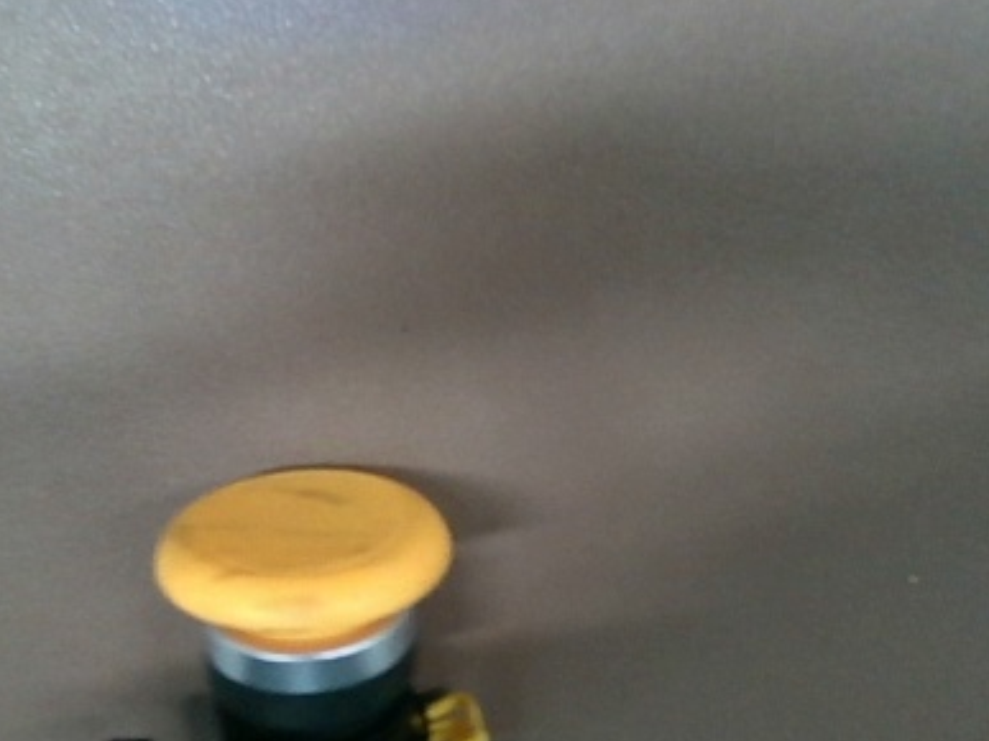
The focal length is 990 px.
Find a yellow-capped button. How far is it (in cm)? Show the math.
Location: (295, 560)
Edges: (157, 560), (448, 560)
Span in the image = 448 - 157 = 291 px
Actual span ≈ 3.7 cm
Depth = focal length × actual span / span in the image = 990 × 3.7 / 291 = 12.6 cm
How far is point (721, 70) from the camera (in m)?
0.127
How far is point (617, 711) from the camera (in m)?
0.158
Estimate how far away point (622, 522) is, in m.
0.148
